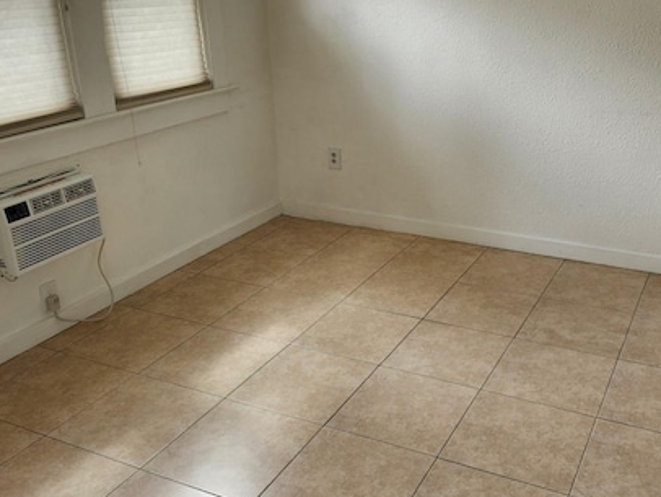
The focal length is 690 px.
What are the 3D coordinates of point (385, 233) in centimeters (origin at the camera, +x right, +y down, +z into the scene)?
(31, -8, 391)

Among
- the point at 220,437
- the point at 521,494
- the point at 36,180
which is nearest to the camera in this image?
the point at 521,494

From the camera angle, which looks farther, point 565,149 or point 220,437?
point 565,149

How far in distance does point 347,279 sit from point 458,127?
38.2 inches

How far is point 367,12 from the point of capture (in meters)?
3.53

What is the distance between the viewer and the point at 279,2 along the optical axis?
380 cm

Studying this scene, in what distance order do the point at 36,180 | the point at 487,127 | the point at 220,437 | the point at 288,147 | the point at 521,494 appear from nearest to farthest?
1. the point at 521,494
2. the point at 220,437
3. the point at 36,180
4. the point at 487,127
5. the point at 288,147

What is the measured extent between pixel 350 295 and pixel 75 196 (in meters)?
1.24

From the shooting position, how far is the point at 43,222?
2.72 metres

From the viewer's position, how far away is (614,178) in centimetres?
316

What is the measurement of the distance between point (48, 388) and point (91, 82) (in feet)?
4.01

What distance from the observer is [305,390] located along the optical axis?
2512mm

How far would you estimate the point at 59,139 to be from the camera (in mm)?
2828

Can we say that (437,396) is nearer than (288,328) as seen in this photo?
Yes

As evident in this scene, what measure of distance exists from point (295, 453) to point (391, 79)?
212cm

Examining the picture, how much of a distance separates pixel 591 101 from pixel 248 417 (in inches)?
81.4

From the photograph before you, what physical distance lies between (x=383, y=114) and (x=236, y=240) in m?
1.08

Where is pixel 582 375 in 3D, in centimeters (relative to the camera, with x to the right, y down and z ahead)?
(92, 46, 246)

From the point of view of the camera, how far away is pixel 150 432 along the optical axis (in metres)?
2.35

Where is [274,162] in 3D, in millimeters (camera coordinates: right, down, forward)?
(-331, -520, 4164)

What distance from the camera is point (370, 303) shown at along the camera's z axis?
3114mm

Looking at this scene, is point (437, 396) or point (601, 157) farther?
point (601, 157)

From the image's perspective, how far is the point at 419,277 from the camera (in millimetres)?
3337
